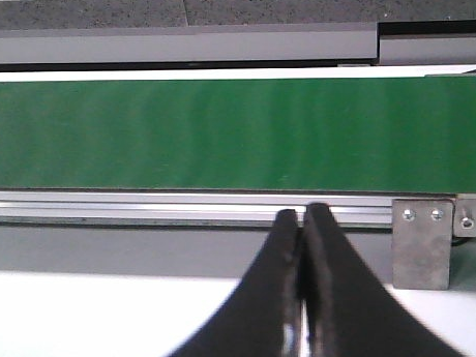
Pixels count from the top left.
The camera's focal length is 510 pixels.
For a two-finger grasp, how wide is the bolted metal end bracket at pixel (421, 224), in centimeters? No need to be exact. 3 centimeters
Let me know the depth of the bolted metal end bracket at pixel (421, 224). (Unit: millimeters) 292 millimeters
